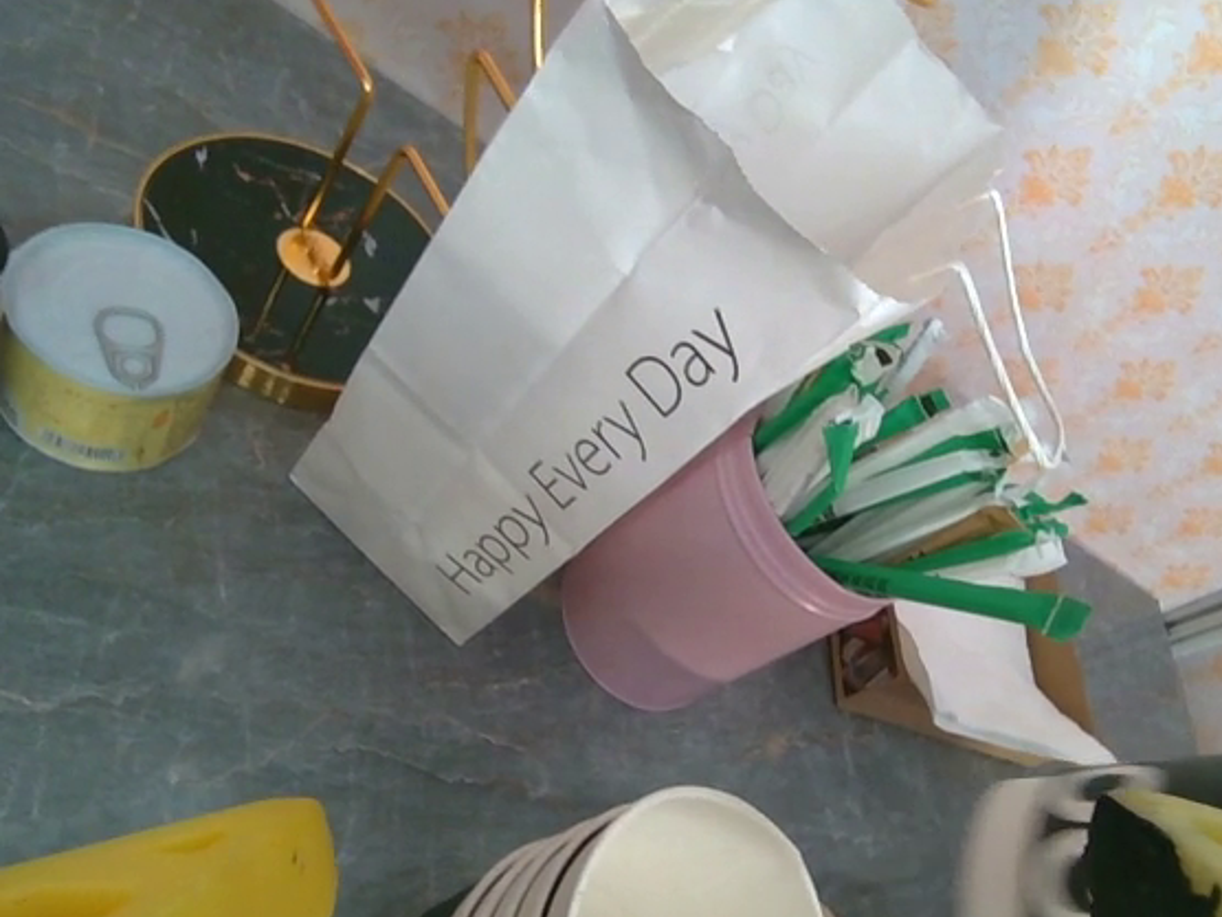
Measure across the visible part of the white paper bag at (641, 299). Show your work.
True size ≈ 10.8 cm
Edges: (506, 124), (732, 418)
Size in pixels = √((732 − 506)² + (418 − 124)²) = 371 px
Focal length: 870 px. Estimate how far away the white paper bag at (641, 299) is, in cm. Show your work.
Distance from the camera = focal length × true size / size in pixels = 870 × 10.8 / 371 = 25.3 cm
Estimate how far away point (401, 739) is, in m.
0.37
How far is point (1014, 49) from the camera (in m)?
0.54
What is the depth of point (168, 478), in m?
0.36
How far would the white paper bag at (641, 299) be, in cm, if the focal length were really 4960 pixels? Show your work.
Distance from the camera = focal length × true size / size in pixels = 4960 × 10.8 / 371 = 144.4 cm
